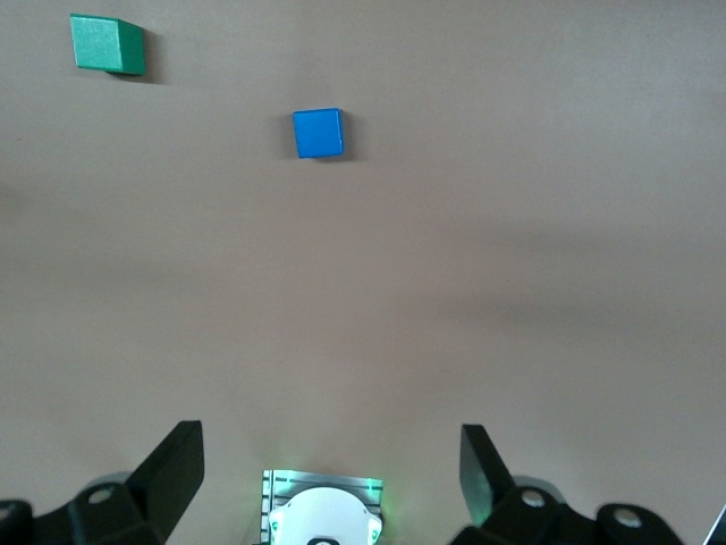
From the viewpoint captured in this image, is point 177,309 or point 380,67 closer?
point 380,67

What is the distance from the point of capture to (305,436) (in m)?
0.680

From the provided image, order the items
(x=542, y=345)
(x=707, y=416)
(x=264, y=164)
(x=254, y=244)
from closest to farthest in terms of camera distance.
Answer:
(x=264, y=164) → (x=254, y=244) → (x=542, y=345) → (x=707, y=416)

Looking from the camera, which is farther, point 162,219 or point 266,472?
point 266,472

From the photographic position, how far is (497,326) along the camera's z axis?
0.613 meters

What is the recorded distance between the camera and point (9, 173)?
541 millimetres

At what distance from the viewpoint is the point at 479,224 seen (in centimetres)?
56.3

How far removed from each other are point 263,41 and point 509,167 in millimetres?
324

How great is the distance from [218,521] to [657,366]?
74.5cm

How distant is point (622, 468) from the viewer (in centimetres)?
70.1

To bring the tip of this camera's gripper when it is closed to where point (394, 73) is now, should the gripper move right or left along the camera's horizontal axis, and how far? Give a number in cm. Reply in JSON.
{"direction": "right", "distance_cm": 4.3}

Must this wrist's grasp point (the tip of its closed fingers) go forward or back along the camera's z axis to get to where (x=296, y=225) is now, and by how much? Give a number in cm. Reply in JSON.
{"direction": "forward", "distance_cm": 40.0}

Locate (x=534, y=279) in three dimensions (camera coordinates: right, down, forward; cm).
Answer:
(22.7, 0.7, 58.9)

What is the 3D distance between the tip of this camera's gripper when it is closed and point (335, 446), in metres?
0.565

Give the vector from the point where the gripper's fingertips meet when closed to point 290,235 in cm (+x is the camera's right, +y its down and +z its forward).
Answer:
(-8.6, -11.0, 40.5)

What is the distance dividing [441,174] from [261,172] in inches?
8.76

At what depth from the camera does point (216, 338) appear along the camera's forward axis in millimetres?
621

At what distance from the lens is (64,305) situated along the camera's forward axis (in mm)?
604

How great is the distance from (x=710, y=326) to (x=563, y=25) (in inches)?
18.04

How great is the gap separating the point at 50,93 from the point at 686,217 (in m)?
0.797

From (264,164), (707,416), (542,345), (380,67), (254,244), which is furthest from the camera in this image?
(707,416)

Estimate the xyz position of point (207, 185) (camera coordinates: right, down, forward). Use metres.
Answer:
(-0.198, -0.111, 0.547)

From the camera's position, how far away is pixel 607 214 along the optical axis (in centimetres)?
55.8

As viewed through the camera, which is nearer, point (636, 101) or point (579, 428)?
point (636, 101)

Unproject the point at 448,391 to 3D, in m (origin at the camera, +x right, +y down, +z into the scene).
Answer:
(0.123, 0.173, 0.650)

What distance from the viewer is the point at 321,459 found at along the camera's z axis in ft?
2.280

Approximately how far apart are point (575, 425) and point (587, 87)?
1.585 ft
